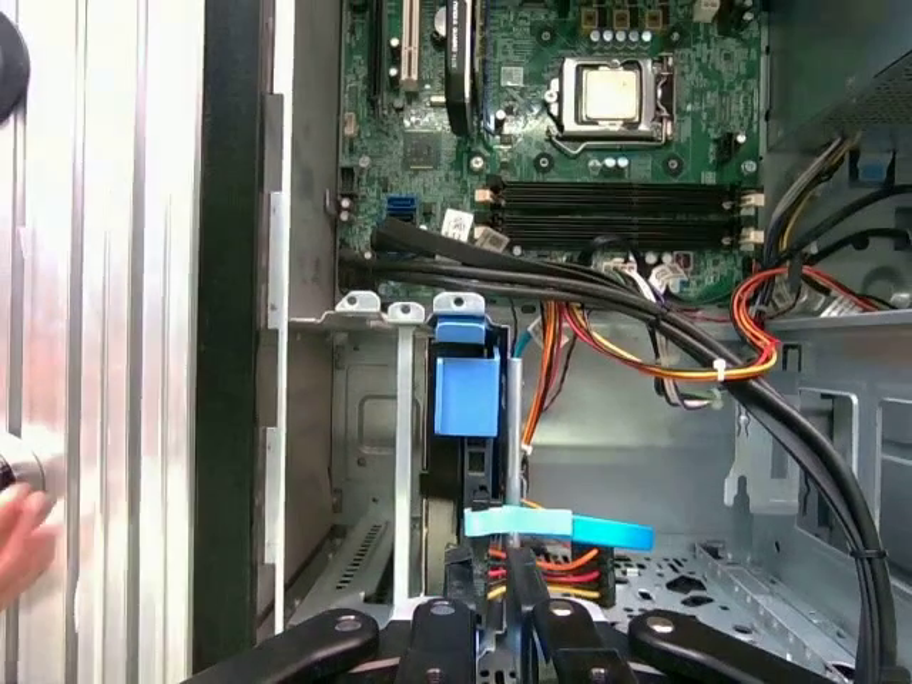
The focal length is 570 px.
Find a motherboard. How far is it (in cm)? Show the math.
Position in the image: (520, 127)
Edge pixels: (341, 150), (763, 150)
Span in pixels = 763 − 341 = 422 px
Actual span ≈ 24.7 cm
Distance from the camera = focal length × actual span / span in pixels = 570 × 24.7 / 422 = 33.4 cm
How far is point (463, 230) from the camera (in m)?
0.26
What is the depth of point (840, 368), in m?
0.25
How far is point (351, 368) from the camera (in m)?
0.34
